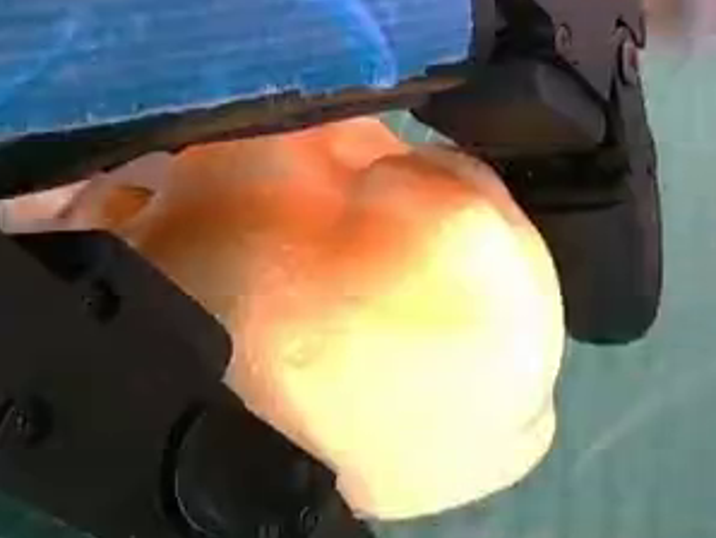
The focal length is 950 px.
Tell me the distance from the viewpoint to the spot at 695,123.
(A) 71.2 cm (B) 153.4 cm (C) 33.1 cm
(C)
Work out whether the spot at 681,414 or the spot at 157,94 is the more distant one.
(A) the spot at 157,94 (B) the spot at 681,414
(B)
Please determine whether the spot at 659,368 is closer to the camera than the spot at 191,37.
(A) Yes (B) No
(B)
is the camera less than 4.8 cm away from the spot at 347,222
(A) No (B) Yes
(A)
Give me the depth of the spot at 551,493.
(A) 21.0 cm (B) 10.8 cm
(A)
How long would a straight line from the spot at 551,493 to the spot at 659,368 be?
(A) 3.1 cm (B) 2.0 cm (C) 5.0 cm (D) 1.2 cm
(C)
